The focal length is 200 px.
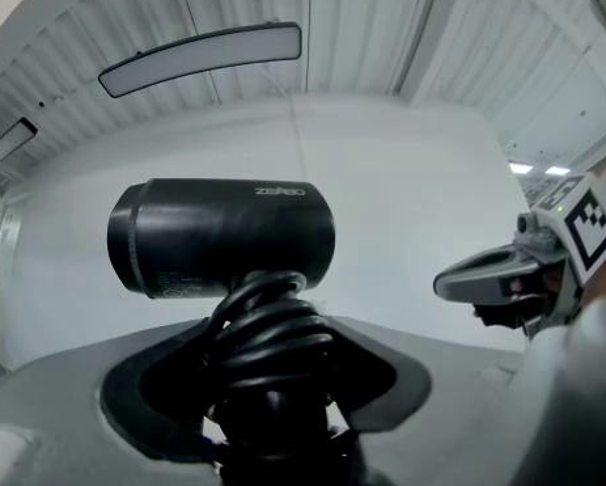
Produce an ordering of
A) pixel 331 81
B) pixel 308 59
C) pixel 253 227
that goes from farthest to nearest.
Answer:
pixel 331 81 → pixel 308 59 → pixel 253 227

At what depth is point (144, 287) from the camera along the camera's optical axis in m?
0.095

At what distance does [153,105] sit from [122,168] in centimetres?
63.5

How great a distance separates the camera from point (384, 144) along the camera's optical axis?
127.7cm

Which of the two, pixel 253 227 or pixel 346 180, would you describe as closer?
pixel 253 227

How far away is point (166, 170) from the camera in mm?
1150

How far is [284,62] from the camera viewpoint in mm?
1102

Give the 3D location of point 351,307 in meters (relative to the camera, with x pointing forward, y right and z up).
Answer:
(0.996, 0.249, -0.327)

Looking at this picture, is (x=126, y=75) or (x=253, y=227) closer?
(x=253, y=227)

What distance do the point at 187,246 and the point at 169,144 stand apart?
1.669 metres

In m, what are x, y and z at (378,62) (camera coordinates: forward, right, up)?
(1.163, 0.656, 1.390)

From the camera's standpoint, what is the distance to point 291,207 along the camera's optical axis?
0.370 feet

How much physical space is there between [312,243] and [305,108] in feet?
5.282

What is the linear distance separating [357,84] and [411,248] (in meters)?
1.397

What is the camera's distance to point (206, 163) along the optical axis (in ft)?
3.849

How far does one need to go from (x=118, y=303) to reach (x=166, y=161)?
3.446ft

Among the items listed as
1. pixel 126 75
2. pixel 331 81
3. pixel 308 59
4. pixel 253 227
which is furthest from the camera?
pixel 331 81

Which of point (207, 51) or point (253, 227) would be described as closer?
point (253, 227)

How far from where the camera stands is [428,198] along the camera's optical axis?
1.187 meters

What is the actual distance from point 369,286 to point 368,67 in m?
1.627

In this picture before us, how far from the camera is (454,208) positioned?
1182 mm

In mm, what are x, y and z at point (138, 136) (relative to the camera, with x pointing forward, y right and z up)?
(1233, -1451, 928)

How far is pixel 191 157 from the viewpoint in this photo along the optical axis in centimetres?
118.2
